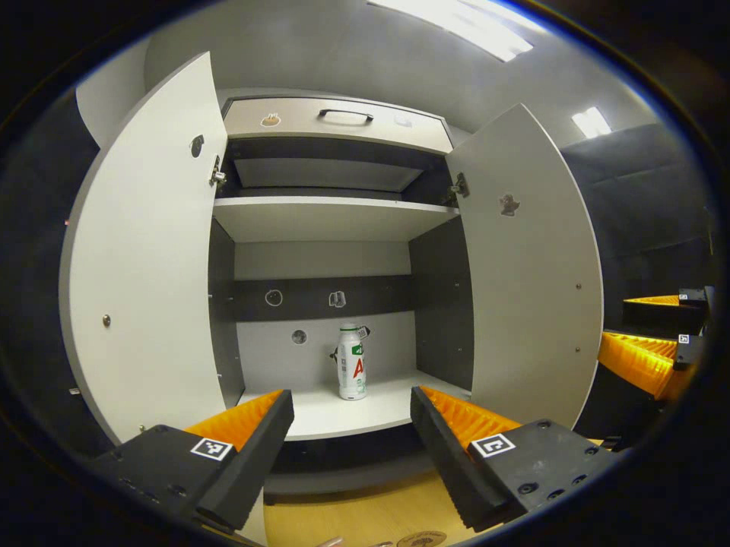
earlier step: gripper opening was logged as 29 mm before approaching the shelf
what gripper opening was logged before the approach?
the gripper opening was logged as 29 mm.
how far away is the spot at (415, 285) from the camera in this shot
The depth of the spot at (415, 285) is 70.1 cm.
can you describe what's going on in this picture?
a gripper with black and orange fingers is facing an open cabinet with white doors and a drawer at the top. a white bottle with green and red markings stands on the lower shelf. there are a few small stickers on the cabinet, and bright lights on the ceiling.
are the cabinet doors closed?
no, they're both open
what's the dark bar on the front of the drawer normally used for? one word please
pulling
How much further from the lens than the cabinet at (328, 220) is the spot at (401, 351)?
The depth of the spot at (401, 351) exceeds that of the cabinet at (328, 220) by 18.6 cm.
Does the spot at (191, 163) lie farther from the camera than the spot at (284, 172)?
nope
